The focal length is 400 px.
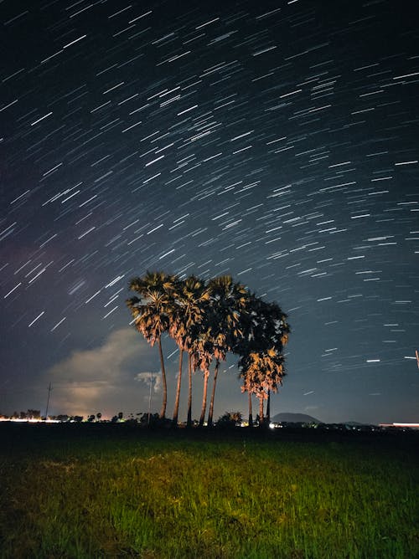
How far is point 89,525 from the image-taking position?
6242 mm

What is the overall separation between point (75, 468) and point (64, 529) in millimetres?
6733

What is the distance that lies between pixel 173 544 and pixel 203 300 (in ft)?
134

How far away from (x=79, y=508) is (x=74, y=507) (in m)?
0.15

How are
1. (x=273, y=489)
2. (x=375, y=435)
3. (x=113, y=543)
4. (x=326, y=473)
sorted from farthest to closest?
(x=375, y=435)
(x=326, y=473)
(x=273, y=489)
(x=113, y=543)

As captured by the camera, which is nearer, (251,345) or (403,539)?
(403,539)

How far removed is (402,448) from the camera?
21.5 metres

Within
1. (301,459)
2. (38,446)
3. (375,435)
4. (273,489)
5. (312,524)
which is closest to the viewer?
(312,524)

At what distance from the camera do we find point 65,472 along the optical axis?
37.0 feet

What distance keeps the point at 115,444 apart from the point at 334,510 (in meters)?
15.3

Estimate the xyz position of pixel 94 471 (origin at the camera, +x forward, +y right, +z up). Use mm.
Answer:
(11352, -3308, -5521)

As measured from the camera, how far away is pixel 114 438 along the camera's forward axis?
83.6ft

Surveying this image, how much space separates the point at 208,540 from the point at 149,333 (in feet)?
132

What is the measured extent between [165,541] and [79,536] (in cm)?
125

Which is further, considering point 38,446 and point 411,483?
point 38,446

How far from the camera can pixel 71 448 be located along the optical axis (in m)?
18.3

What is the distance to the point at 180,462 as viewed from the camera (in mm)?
13312

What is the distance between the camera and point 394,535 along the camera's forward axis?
584 cm

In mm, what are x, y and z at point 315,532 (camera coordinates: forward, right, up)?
(5840, 1566, -3744)

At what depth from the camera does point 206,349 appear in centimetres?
4753

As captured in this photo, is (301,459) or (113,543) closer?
(113,543)

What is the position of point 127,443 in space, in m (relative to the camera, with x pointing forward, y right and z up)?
(21.27, -4.39, -8.81)

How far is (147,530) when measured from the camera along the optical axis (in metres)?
5.97
